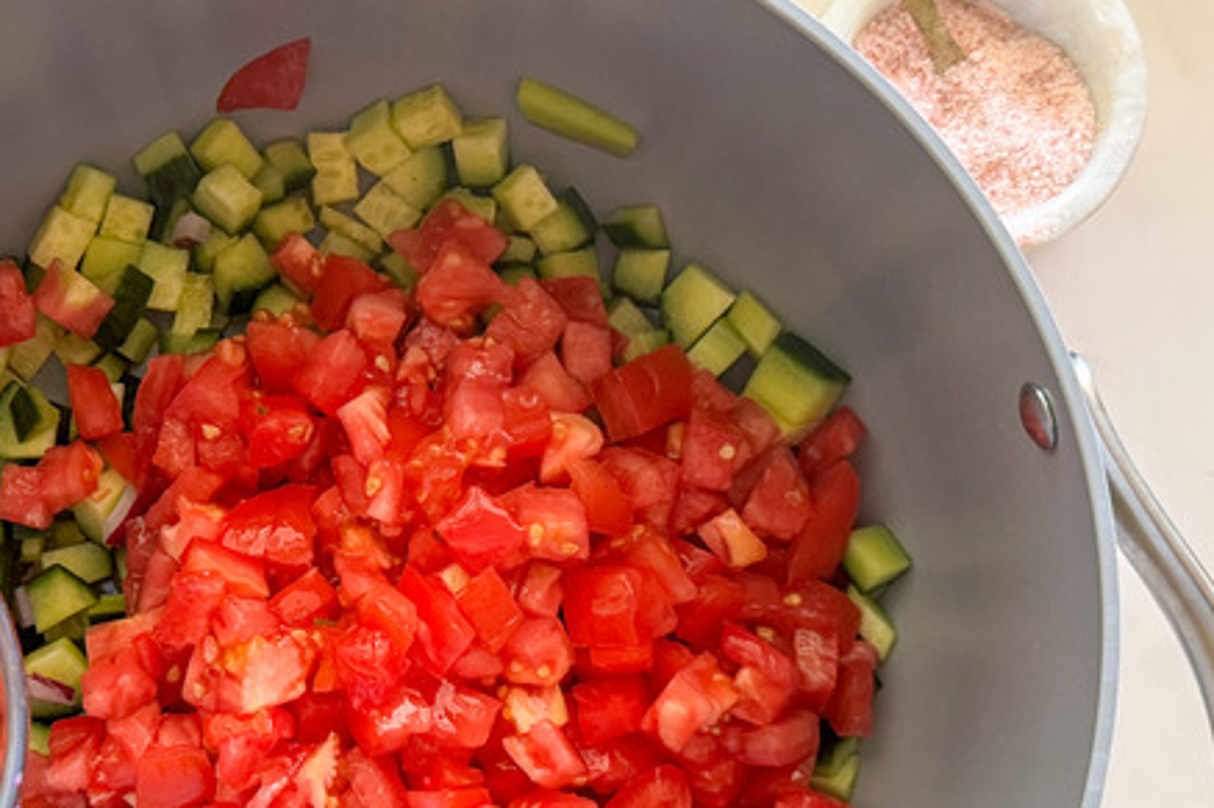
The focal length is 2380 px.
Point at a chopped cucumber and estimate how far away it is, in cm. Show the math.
Position in the image: (576, 118)
Endpoints: (520, 93), (637, 148)
Span in the image = √((637 - 520)² + (148 - 93)²) = 129 px
Physical span ≈ 2.6 cm
Depth = focal length × physical span / span in the image = 2380 × 2.6 / 129 = 48.0 cm
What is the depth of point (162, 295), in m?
0.502
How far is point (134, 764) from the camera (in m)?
0.477
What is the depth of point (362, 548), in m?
0.481
